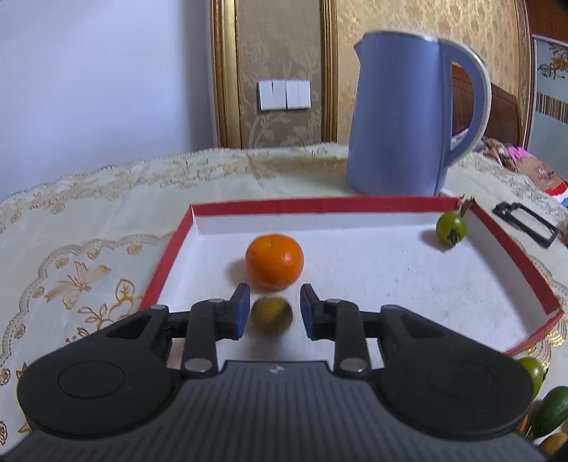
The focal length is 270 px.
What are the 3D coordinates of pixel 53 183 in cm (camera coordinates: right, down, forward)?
(-52.2, -9.5, 45.0)

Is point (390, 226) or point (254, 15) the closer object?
point (390, 226)

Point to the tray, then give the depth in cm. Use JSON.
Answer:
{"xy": [170, 249], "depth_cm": 20.0}

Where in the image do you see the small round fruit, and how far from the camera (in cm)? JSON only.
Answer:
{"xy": [272, 315], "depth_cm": 16.5}

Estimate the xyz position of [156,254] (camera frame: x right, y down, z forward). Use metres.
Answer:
(-0.121, 0.030, 0.246)

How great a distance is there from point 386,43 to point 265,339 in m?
0.338

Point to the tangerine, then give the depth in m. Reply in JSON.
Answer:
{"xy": [274, 261], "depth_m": 0.186}

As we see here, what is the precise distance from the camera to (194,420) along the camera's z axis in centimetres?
4.1

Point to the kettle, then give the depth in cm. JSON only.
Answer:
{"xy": [401, 117], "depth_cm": 27.6}

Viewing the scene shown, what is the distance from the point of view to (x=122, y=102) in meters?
0.657

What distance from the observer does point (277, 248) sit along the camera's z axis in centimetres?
19.2

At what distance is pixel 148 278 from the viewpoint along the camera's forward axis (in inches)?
8.48

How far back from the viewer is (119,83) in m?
0.622

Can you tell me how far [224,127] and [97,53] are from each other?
501mm

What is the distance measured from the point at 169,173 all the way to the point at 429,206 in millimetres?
399

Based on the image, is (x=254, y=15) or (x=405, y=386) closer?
(x=405, y=386)

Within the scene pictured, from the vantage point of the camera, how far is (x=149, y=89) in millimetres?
673

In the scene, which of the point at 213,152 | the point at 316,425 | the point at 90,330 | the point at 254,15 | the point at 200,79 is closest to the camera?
the point at 316,425

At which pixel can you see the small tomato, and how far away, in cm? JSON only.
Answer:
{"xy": [451, 229], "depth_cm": 22.4}

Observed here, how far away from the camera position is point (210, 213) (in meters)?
0.261

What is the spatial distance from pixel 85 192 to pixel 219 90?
1.540 feet

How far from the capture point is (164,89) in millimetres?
694
